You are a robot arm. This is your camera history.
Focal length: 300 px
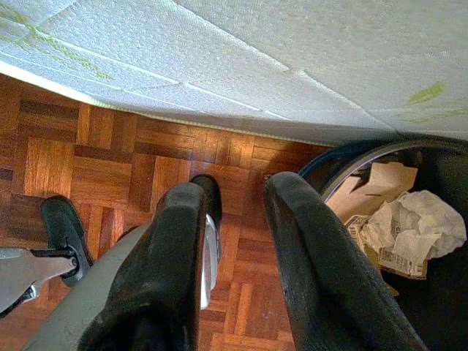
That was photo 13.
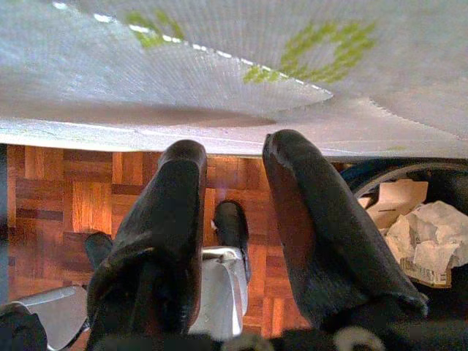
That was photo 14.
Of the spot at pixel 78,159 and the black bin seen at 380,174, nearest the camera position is the black bin seen at 380,174.
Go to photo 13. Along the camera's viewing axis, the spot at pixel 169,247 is 6.4 cm out.
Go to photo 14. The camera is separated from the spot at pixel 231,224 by 67.1 cm.
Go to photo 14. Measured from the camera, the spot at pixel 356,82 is 7.5 cm away.
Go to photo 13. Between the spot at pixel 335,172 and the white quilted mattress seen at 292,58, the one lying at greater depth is the spot at pixel 335,172.
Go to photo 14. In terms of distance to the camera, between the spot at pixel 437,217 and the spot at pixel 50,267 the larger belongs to the spot at pixel 50,267.
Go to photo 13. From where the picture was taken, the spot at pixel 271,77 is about 21.0 cm away.
